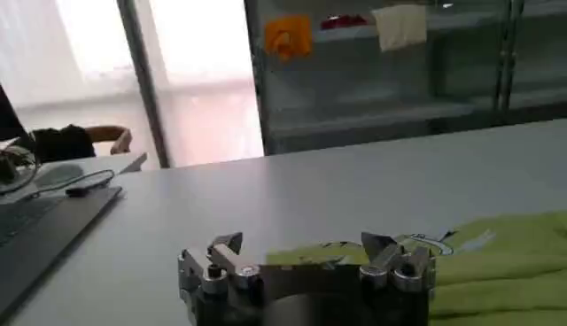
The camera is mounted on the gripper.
what depth is the shirt near (496, 256) at
Give it in m.
Answer: Approximately 0.31 meters.
what depth is the spot at pixel (33, 120) at
Give it in m.
Answer: Approximately 1.78 meters.
what depth is the spot at pixel (339, 191) at
Give it in m.
Answer: Approximately 0.49 meters.
what depth is the spot at pixel (379, 227) at
Give it in m.
Answer: Approximately 0.38 meters.
what depth is the spot at pixel (27, 252) at
Give it in m.
Answer: Approximately 0.40 meters.
what depth is the spot at pixel (405, 31) at
Give it in m.
Answer: Approximately 1.14 meters.
Where along the depth axis is the spot at pixel (391, 137), counting from the camera in m?
Answer: 1.62 meters from the camera.
